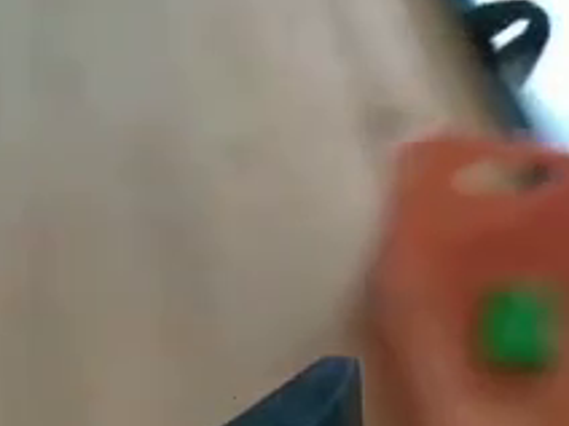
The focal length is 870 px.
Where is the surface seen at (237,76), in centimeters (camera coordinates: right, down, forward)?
(-2.1, -7.0, 46.6)

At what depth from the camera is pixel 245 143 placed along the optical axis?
0.434 m

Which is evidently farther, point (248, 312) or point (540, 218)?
point (540, 218)

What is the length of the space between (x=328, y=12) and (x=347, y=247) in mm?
189

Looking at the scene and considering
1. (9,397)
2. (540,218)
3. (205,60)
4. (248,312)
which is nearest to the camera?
(9,397)

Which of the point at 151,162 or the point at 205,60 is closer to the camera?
the point at 151,162

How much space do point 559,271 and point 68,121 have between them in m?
0.235

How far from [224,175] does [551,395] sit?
0.589ft

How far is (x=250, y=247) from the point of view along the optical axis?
0.389m

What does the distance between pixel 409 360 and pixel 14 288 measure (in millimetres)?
145

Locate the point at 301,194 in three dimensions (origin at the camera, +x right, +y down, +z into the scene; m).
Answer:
(0.010, -0.009, 0.423)

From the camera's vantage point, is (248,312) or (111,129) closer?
(248,312)

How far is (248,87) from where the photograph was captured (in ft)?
1.519

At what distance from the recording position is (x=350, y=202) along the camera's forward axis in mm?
430

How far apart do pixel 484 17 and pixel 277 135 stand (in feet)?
0.639

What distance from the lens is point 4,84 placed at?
0.408 metres

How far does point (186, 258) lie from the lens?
0.375 metres

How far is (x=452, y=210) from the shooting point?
37.6cm

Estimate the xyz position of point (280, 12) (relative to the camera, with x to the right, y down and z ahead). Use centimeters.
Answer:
(0.0, -11.6, 52.0)

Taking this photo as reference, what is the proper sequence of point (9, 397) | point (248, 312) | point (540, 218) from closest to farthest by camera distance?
point (9, 397), point (248, 312), point (540, 218)

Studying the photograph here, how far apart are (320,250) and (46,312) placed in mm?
121

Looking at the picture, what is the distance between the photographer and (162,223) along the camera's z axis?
1.257ft

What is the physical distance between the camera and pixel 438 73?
0.535m
